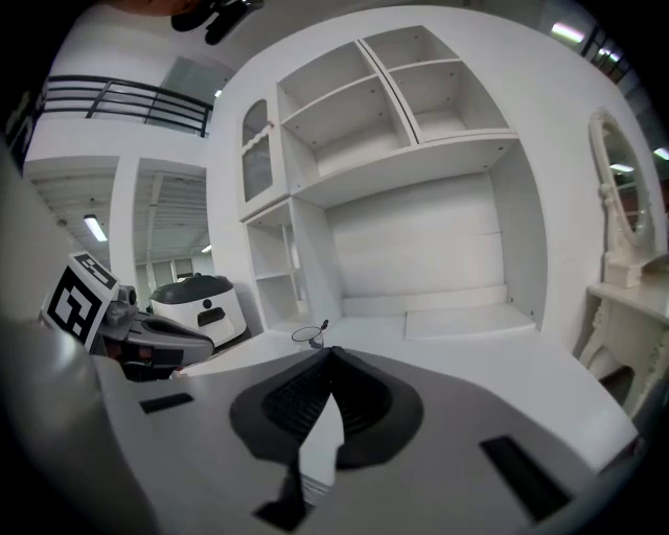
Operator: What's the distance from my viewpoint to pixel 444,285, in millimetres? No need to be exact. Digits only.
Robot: 524
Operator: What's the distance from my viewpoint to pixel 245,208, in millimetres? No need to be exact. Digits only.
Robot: 571
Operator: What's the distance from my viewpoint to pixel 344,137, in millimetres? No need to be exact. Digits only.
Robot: 589
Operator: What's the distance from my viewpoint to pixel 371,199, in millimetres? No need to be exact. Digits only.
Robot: 604
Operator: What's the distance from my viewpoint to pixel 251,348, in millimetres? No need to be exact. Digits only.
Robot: 501
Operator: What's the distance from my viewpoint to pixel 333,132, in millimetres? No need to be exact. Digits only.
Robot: 548
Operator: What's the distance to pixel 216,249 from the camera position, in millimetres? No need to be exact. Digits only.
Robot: 1300
